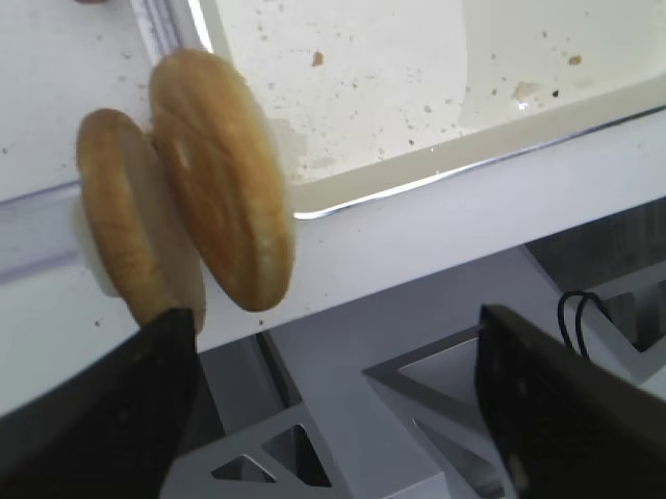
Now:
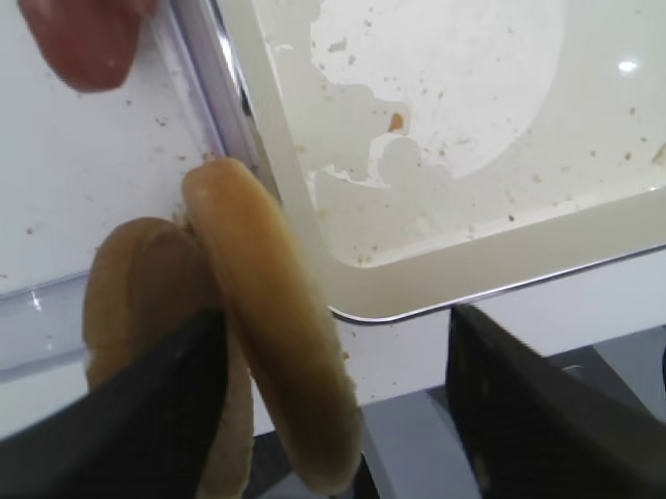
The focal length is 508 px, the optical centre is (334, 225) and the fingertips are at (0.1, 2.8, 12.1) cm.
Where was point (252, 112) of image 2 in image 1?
[206, 35]
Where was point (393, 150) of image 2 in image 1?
[316, 82]
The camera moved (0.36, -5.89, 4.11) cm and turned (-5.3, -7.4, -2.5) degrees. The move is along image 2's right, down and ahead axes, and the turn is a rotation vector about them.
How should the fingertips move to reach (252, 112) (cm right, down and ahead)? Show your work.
In image 1: (206, 35)
Lens distortion: small
Corrected for the turn = (206, 35) rotated by (5.3, 7.4, 2.5) degrees = (280, -20)
Parallax in y = -20 - 112 = -132 px
Pixels from centre = -20 - 225 = -245 px
Depth = (focal length * move down - pixels from centre * move ahead) / parallax = (508 * (-5.89) - (-245) * 4.11) / (-132) = (-2992.12 - (-1006.95)) / (-132) = -1985.17 / (-132) = 15.0 cm
Right of the camera = (x - centre x) * depth / focal length = (252 - 334) * 15.0 / 508 = -2.4 cm
Down from the camera = (y - centre y) * depth / focal length = (112 - 225) * 15.0 / 508 = -3.3 cm
From the fingertips = (right, down, depth) - fingertips = (-2.4, -3.3, 15.0) - (0.1, 2.8, 12.1) = (-2.5, -6.1, 2.9) cm
If I closed now, would that point be between the fingertips? no
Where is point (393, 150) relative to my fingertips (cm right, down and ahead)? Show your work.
In image 1: (316, 82)
Lens distortion: small
Corrected for the turn = (316, 82) rotated by (5.3, 7.4, 2.5) degrees = (390, 30)
Parallax in y = 30 - 150 = -120 px
Pixels from centre = 30 - 225 = -195 px
Depth = (focal length * move down - pixels from centre * move ahead) / parallax = (508 * (-5.89) - (-195) * 4.11) / (-120) = (-2992.12 - (-801.45)) / (-120) = -2190.67 / (-120) = 18.3 cm
Right of the camera = (x - centre x) * depth / focal length = (393 - 334) * 18.3 / 508 = 2.1 cm
Down from the camera = (y - centre y) * depth / focal length = (150 - 225) * 18.3 / 508 = -2.7 cm
From the fingertips = (right, down, depth) - fingertips = (2.1, -2.7, 18.3) - (0.1, 2.8, 12.1) = (2.0, -5.5, 6.2) cm
If I closed now, would that point be between the fingertips? no
